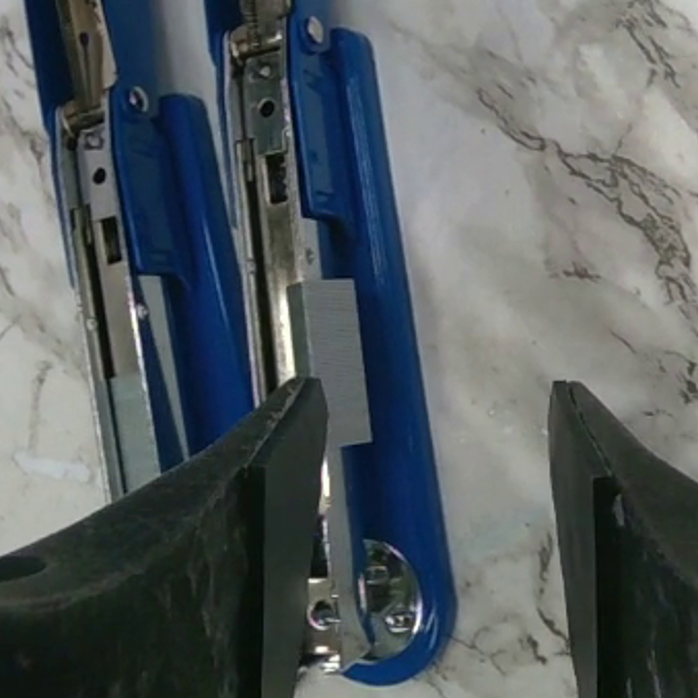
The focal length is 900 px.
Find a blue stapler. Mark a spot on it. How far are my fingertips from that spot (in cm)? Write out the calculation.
Where the fingertips would meet: pixel (440, 398), depth: about 14.9 cm
Blue stapler: pixel (173, 233), depth: about 21.5 cm
Ahead = object depth - fingertip depth = 21.5 - 14.9 = 6.6 cm
Right of the fingertips: about -6.7 cm
Down from the fingertips: about -3.1 cm
Total distance = sqrt(ahead^2 + right^2 + down^2) = sqrt(6.6^2 + (-6.7)^2 + (-3.1)^2) = 9.9 cm
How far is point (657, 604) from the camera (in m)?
0.068
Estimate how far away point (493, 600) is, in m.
0.204
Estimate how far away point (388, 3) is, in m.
0.215
